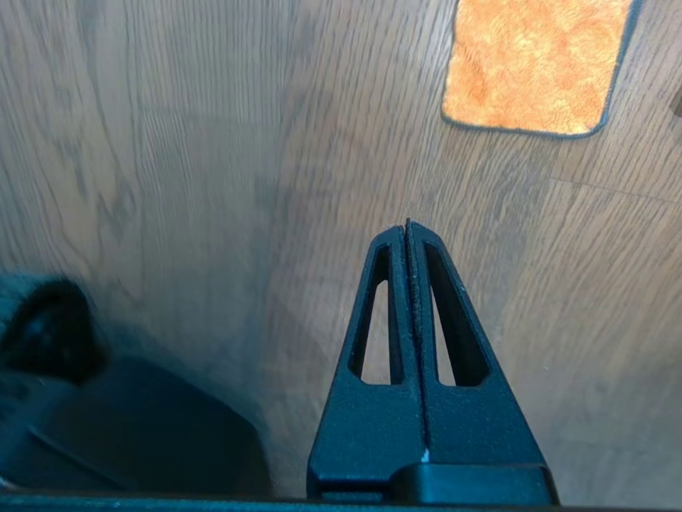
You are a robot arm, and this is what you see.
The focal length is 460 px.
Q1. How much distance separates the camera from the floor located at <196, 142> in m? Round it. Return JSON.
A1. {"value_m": 0.42}

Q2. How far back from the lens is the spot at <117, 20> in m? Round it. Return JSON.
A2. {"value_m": 0.39}

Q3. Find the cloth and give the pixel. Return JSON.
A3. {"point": [536, 65]}

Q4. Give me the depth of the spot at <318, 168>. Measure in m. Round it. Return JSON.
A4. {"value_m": 0.42}

